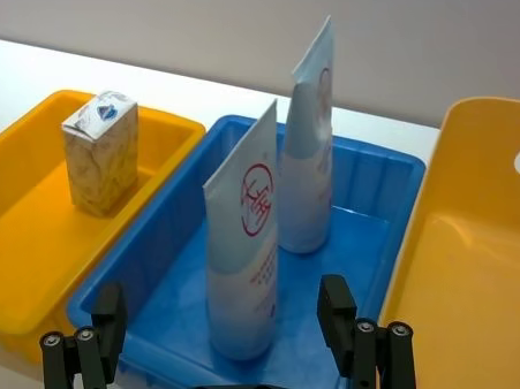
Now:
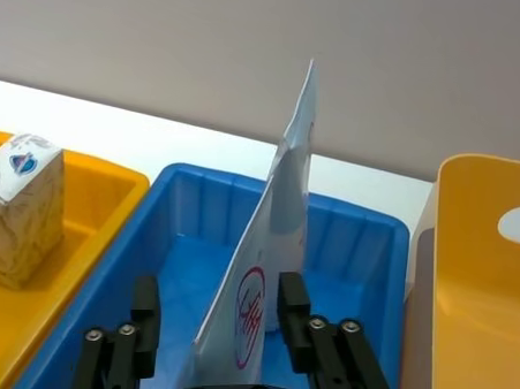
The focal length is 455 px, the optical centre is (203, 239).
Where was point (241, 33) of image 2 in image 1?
[292, 3]
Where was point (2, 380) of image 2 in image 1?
[90, 262]
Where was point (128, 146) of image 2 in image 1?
[194, 109]
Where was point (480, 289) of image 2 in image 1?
[501, 226]
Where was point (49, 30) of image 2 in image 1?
[129, 11]
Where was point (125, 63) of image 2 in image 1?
[192, 36]
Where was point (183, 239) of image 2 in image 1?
hidden
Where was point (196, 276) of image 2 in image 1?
hidden
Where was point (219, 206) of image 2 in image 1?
hidden
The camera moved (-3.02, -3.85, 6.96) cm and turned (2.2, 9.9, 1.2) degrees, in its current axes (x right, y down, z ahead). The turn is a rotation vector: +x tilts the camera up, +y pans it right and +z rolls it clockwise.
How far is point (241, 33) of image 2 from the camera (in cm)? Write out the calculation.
Same point in image 1: (292, 3)
Lens distortion: small
Without the rotation = (292, 3) rotated by (-2.2, -9.9, -1.2) degrees = (207, 28)
Parallax in x = 207 - 241 = -34 px
Pixels from centre = 207 - 203 = 4 px
Depth = (focal length · move right - pixels from centre · move ahead) / parallax = (455 · (-3.02) - 4 · 6.96) / (-34) = (-1374.1 - 27.84) / (-34) = -1401.94 / (-34) = 41.2 cm
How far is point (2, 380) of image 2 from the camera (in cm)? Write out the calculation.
Same point in image 1: (90, 262)
Lens distortion: small
Without the rotation = (90, 262) rotated by (-2.2, -9.9, -1.2) degrees = (2, 285)
Parallax in y = 285 - 380 = -95 px
Pixels from centre = 285 - 239 = 46 px
Depth = (focal length · move down - pixels from centre · move ahead) / parallax = (455 · (-3.85) - 46 · 6.96) / (-95) = (-1751.75 - 320.16) / (-95) = -2071.91 / (-95) = 21.8 cm
